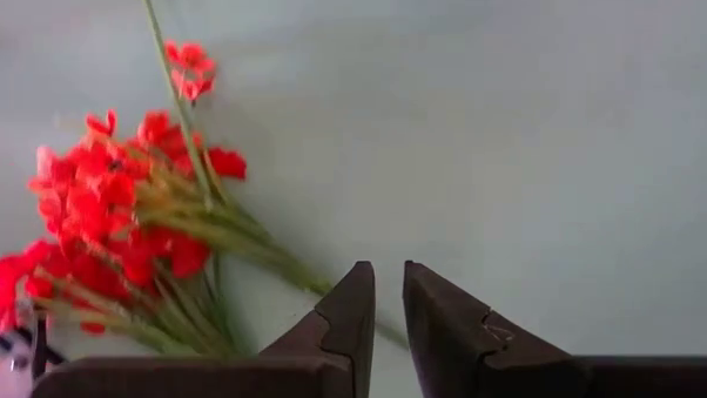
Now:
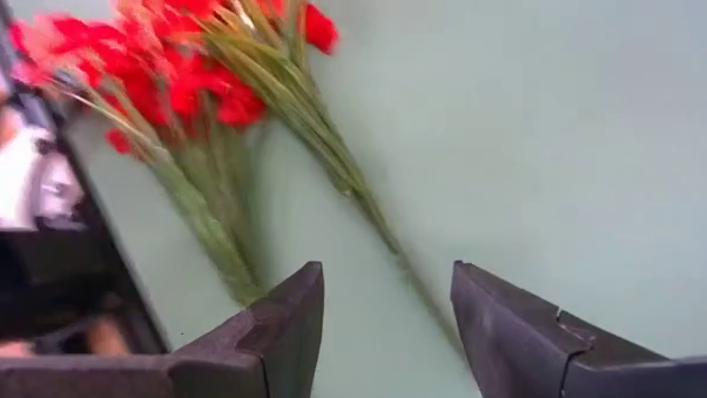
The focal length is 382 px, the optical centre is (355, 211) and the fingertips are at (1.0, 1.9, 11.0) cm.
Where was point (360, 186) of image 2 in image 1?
[317, 281]
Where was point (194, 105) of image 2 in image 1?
[148, 271]
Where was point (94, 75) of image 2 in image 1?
[42, 288]
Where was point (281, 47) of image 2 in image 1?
[203, 195]
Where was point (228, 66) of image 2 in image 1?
[165, 229]
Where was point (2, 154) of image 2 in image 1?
out of view
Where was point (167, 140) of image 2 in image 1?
[137, 310]
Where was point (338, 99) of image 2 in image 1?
[269, 214]
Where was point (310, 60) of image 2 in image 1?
[230, 191]
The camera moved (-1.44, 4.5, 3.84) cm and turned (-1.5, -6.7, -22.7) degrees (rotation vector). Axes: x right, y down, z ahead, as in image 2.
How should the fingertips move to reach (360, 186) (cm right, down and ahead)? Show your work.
Match in image 1: (317, 281)
Lens distortion: small
With the camera's turn undone = (317, 281) rotated by (1.5, 6.7, 22.7) degrees = (339, 259)
Parallax in y = 259 − 186 = 73 px
Pixels from centre = 259 − 211 = 48 px
Depth = (focal length × move down − pixels from centre × move ahead) ÷ parallax = (382 × 4.5 − 48 × 3.84) ÷ 73 = (1719 − 184.32) ÷ 73 = 1534.68 ÷ 73 = 21.0 cm
Right of the camera = (x − centre x) × depth ÷ focal length = (360 − 355) × 21.0 ÷ 382 = 0.3 cm
Down from the camera = (y − centre y) × depth ÷ focal length = (186 − 211) × 21.0 ÷ 382 = -1.4 cm
From the fingertips = (right, down, depth) − fingertips = (0.3, -1.4, 21.0) − (1.0, 1.9, 11.0) = (-0.7, -3.3, 10.0) cm
Between the fingers? no
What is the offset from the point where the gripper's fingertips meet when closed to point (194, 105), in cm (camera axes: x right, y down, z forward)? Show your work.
Match in image 1: (148, 271)
Lens distortion: small
With the camera's turn undone = (148, 271) rotated by (1.5, 6.7, 22.7) degrees = (197, 187)
Parallax in y = 187 − 105 = 82 px
Pixels from centre = 187 − 211 = -24 px
Depth = (focal length × move down − pixels from centre × move ahead) ÷ parallax = (382 × 4.5 − (-24) × 3.84) ÷ 82 = (1719 − (-92.16)) ÷ 82 = 1811.16 ÷ 82 = 22.1 cm
Right of the camera = (x − centre x) × depth ÷ focal length = (194 − 355) × 22.1 ÷ 382 = -9.3 cm
Down from the camera = (y − centre y) × depth ÷ focal length = (105 − 211) × 22.1 ÷ 382 = -6.1 cm
From the fingertips = (right, down, depth) − fingertips = (-9.3, -6.1, 22.1) − (1.0, 1.9, 11.0) = (-10.3, -8.0, 11.1) cm
Between the fingers? no
